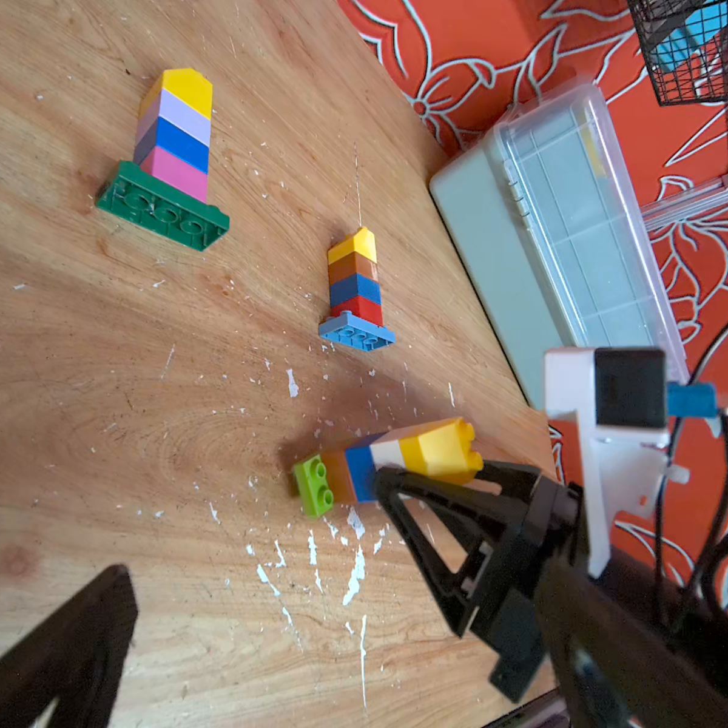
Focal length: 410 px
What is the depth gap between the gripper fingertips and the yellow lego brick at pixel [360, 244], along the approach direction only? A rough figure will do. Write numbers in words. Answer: twenty-nine centimetres
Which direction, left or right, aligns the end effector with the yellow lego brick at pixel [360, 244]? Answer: right
